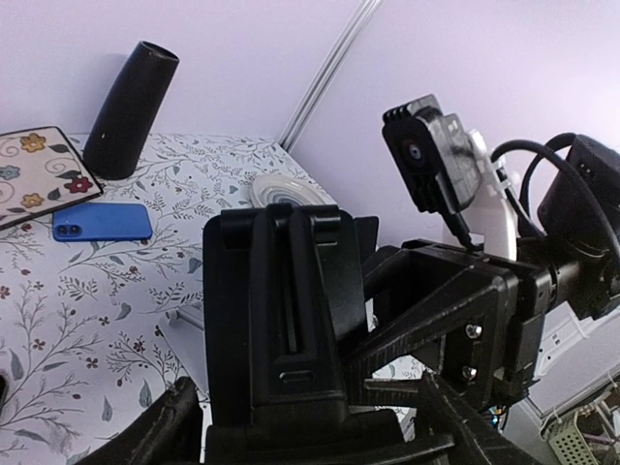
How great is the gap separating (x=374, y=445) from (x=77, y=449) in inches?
11.95

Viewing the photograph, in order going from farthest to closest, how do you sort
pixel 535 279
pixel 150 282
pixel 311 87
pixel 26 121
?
pixel 311 87
pixel 26 121
pixel 150 282
pixel 535 279

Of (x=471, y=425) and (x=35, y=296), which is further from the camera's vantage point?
(x=35, y=296)

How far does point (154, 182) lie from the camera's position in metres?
0.527

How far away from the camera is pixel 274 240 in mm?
119

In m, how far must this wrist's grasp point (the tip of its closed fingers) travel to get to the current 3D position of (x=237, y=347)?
0.043

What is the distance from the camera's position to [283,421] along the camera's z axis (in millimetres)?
71

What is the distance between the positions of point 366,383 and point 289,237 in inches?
2.57

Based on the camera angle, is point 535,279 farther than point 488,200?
No

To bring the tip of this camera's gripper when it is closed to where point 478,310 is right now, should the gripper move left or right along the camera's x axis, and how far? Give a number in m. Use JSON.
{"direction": "right", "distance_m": 0.069}

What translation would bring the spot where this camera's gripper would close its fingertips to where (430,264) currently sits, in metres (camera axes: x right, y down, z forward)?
(0.064, -0.033, 0.069)

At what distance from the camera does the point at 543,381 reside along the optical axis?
57.9cm

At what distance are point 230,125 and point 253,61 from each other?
0.171 metres

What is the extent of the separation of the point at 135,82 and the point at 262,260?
0.420 metres

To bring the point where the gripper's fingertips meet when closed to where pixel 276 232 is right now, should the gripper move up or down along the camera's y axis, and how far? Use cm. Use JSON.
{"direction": "up", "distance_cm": 5.0}

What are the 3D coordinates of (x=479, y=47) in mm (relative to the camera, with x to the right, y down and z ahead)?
(379, -396, 587)

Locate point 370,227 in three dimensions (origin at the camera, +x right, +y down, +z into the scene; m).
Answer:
(0.100, -0.001, 0.512)

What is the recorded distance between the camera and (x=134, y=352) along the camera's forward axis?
1.017 ft

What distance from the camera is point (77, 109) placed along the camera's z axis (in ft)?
1.559

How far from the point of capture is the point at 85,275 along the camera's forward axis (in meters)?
0.339

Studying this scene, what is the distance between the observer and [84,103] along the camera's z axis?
1.567 ft

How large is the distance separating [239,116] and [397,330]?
74.5 cm

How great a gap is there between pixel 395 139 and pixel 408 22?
2.383ft

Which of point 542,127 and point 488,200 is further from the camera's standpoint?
point 542,127

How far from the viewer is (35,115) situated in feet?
1.374

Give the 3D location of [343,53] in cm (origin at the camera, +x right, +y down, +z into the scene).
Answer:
(9.7, -45.9, 78.8)

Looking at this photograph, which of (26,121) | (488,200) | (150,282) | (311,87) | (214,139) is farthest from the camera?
(311,87)
